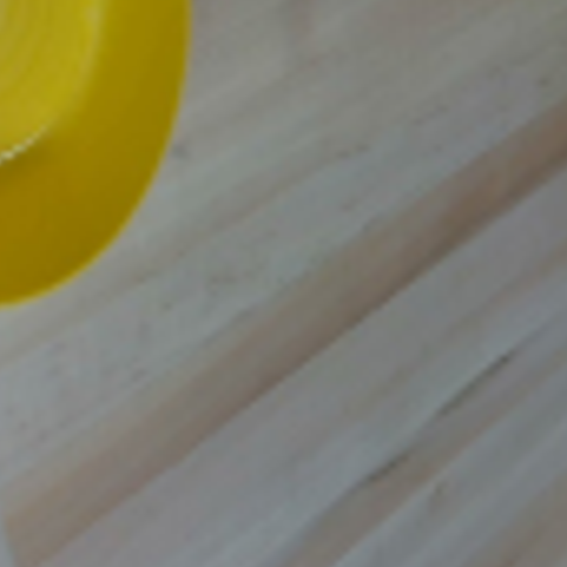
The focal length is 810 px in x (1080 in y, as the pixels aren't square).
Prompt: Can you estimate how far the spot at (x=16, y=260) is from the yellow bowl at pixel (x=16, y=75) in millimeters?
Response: around 48mm

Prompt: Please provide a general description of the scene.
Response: The photograph shows a surface with a wood-grain appearance, marked by pale grey and brownish bands running diagonally. A rounded, bright yellow object with a broad rim is partly visible in the upper-left corner. The remainder of the surface is clear, and the image is rather blurry.

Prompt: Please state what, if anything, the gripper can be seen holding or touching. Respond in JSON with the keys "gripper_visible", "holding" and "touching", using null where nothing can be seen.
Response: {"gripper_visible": false, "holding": null, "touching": null}

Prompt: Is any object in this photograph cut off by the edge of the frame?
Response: Yes, one object is only partly within the frame.

